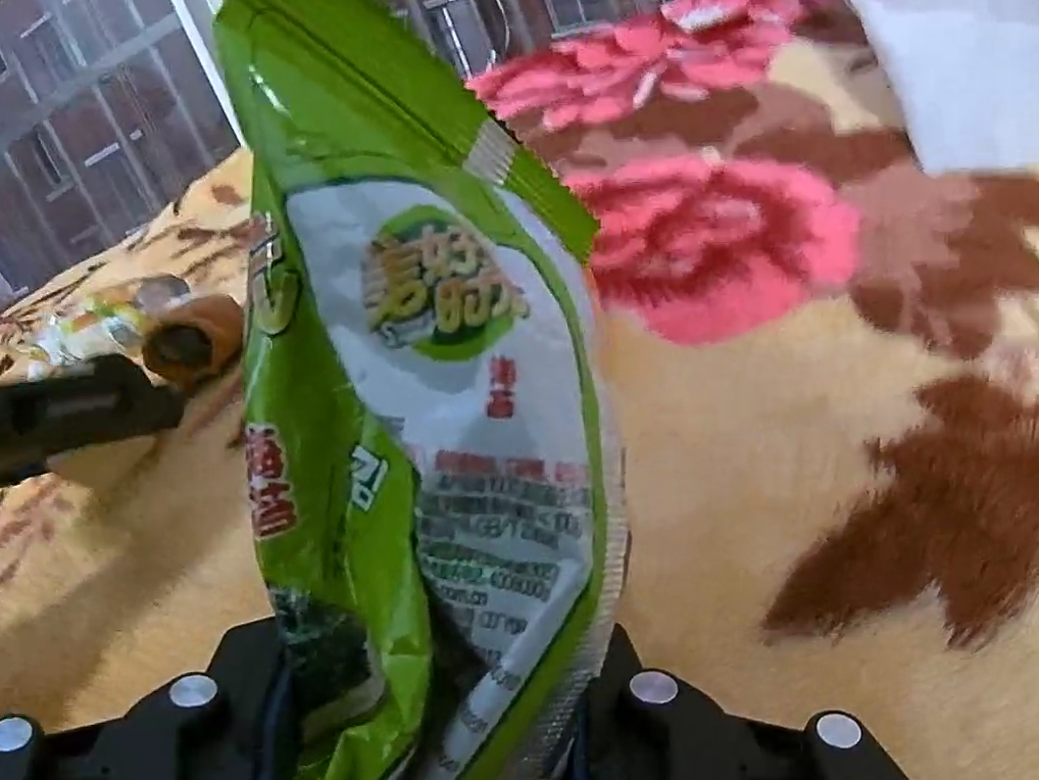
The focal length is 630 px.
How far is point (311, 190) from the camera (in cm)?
7.0
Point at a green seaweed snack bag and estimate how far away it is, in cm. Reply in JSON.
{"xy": [421, 366], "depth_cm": 7.2}
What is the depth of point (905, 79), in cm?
22.7
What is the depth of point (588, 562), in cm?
7.2
